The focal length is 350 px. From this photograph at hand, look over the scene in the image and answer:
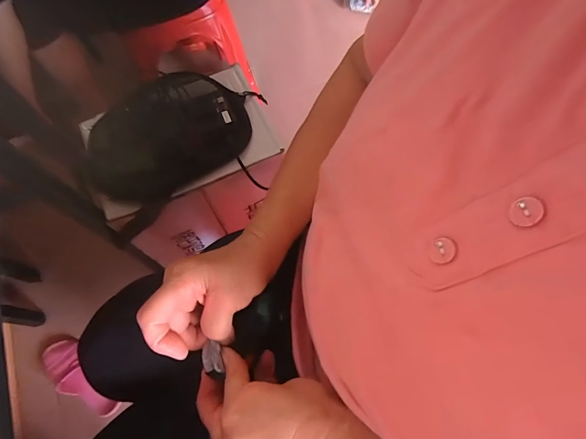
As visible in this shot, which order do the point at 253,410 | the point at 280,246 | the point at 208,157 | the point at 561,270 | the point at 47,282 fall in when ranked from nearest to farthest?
the point at 561,270
the point at 253,410
the point at 280,246
the point at 208,157
the point at 47,282

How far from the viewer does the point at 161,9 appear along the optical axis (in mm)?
888

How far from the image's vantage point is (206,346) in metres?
0.31

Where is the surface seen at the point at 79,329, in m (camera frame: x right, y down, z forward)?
(-0.607, 0.313, 1.009)

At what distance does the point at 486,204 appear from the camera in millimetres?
160

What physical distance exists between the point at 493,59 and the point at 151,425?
48.4 cm

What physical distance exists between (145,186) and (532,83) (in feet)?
1.90

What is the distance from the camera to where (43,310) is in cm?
97.3

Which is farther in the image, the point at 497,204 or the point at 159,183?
the point at 159,183

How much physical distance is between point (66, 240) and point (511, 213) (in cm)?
120.4

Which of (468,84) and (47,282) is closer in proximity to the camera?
(468,84)

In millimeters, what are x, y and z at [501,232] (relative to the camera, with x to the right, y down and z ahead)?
(90, 5, 153)

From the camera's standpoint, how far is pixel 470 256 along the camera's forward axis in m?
0.16

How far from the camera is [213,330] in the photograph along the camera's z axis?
0.29 metres

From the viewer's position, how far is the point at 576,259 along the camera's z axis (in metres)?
0.13

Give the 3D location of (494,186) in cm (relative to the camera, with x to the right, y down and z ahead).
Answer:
(9.0, -1.5, 15.9)

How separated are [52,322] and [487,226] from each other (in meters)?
1.14

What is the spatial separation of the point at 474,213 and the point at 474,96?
0.05 metres

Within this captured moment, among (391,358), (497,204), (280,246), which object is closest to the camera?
(497,204)

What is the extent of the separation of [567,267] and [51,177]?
25.20 inches

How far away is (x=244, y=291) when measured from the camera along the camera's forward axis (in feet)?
0.98

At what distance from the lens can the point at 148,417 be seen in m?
0.43

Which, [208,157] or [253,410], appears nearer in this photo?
[253,410]
